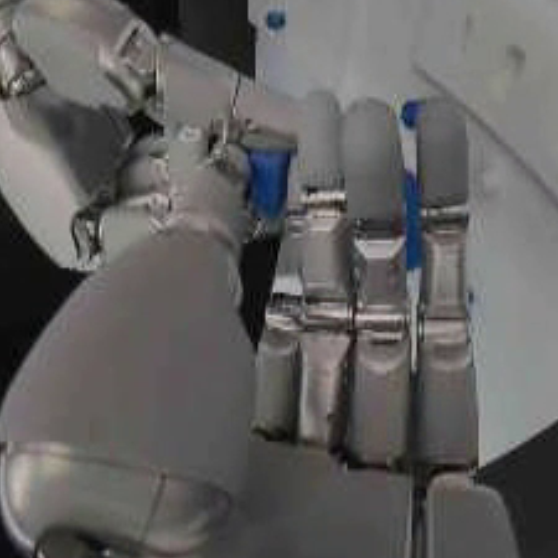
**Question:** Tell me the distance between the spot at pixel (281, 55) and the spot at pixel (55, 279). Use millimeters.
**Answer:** 750

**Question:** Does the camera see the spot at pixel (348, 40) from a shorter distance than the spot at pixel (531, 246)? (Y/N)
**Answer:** N

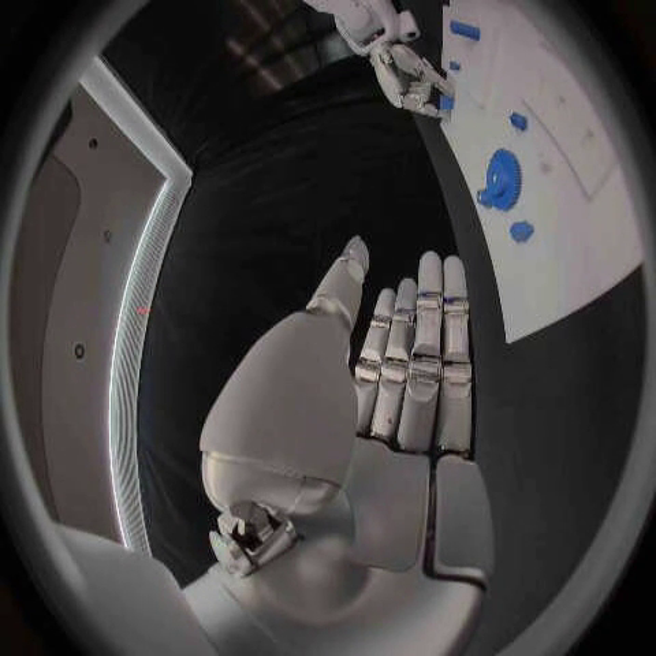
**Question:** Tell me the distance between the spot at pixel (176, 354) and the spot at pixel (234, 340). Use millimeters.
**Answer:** 428

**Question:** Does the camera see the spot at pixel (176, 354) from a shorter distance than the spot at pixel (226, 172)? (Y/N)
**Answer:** Y

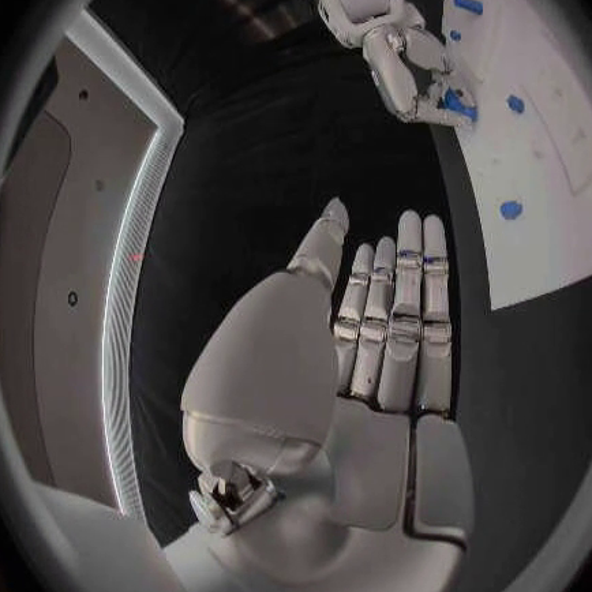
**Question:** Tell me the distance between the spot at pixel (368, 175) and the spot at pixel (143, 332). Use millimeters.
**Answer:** 1418

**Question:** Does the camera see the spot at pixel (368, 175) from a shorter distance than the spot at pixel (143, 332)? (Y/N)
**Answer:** Y

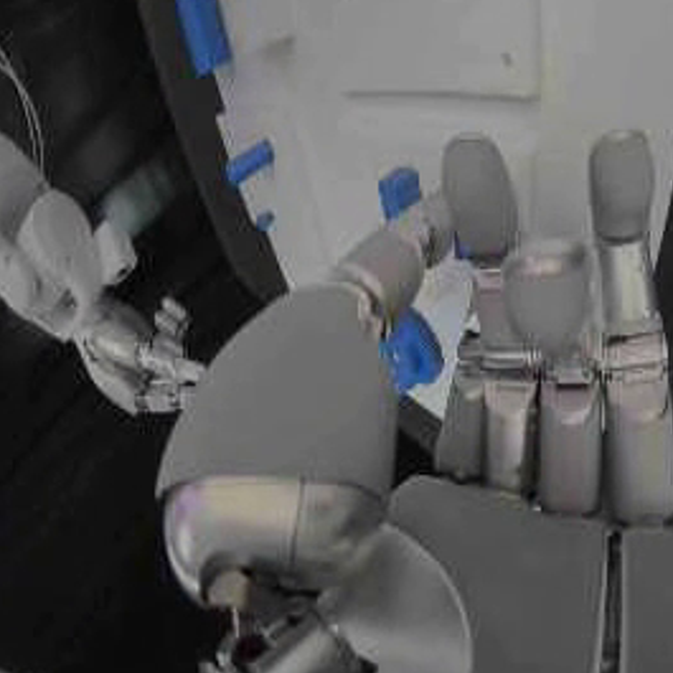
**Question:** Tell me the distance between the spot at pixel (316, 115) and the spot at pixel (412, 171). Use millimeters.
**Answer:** 95

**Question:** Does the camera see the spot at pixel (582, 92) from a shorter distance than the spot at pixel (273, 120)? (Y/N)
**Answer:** Y

